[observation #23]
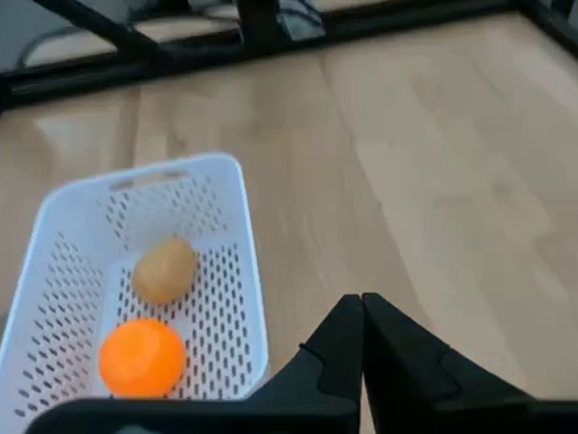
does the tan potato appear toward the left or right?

Left.

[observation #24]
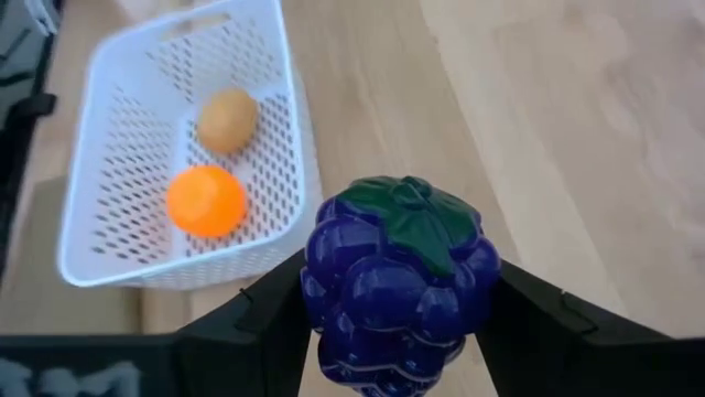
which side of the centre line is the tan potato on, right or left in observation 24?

Left.

